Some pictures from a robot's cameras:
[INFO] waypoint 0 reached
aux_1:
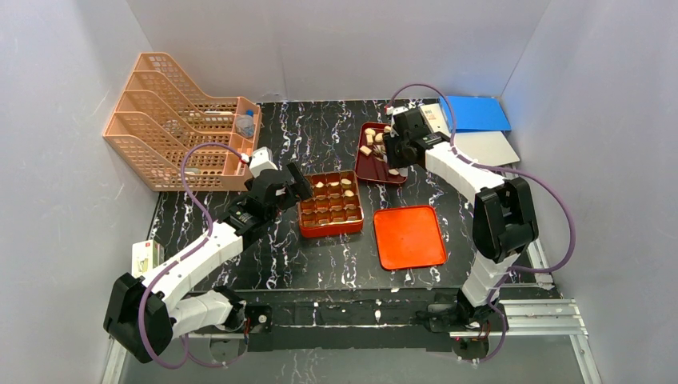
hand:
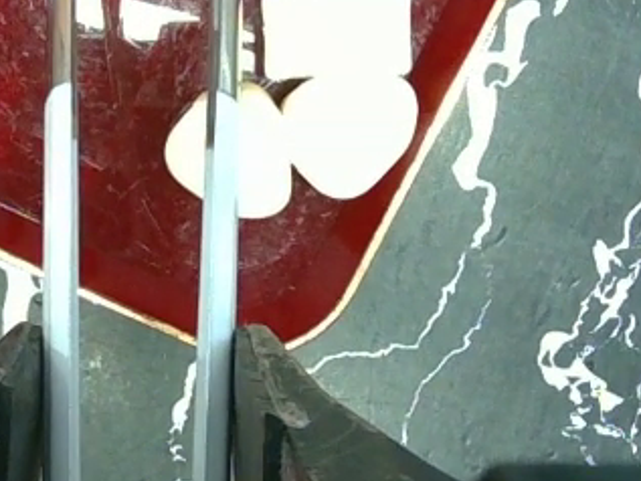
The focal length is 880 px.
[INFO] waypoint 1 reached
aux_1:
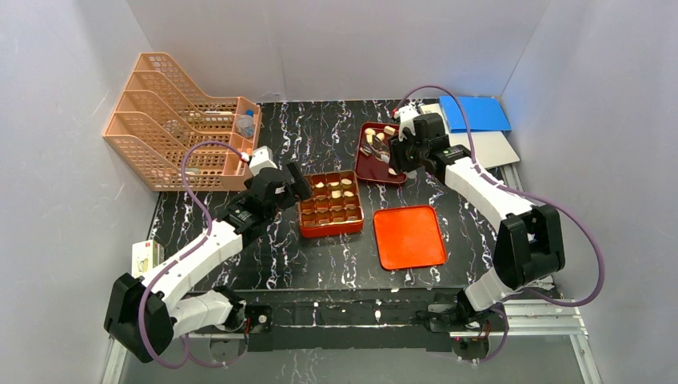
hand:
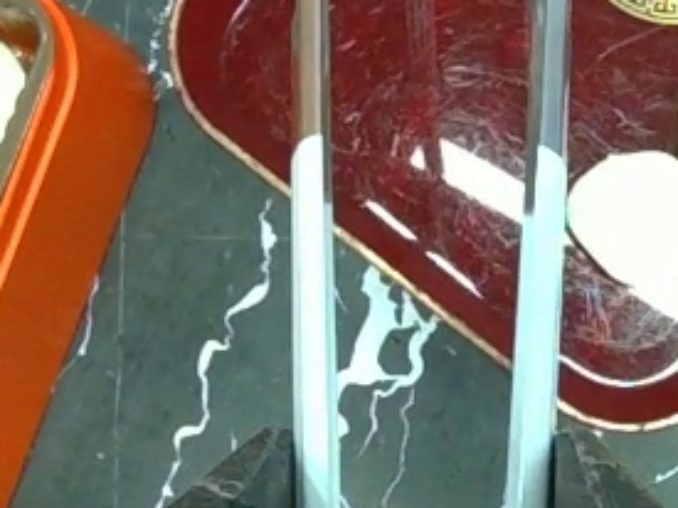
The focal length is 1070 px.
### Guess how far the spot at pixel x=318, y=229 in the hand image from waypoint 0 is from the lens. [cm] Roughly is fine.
24 centimeters

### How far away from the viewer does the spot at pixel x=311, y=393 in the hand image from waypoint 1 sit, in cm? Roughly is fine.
14 centimeters

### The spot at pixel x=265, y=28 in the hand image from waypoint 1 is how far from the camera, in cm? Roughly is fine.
29 centimeters

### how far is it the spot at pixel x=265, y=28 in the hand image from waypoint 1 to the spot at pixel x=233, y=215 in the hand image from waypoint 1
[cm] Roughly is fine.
5 centimeters

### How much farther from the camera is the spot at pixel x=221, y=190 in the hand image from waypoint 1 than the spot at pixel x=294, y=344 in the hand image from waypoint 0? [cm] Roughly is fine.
7 centimeters

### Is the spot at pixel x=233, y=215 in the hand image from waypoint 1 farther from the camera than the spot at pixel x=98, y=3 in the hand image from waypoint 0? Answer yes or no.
yes

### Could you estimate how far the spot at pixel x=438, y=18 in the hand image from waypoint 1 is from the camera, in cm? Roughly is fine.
29 centimeters

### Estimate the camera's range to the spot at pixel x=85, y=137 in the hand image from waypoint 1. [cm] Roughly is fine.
26 centimeters

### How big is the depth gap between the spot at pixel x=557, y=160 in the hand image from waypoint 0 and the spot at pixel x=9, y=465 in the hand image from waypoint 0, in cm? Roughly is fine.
15 centimeters

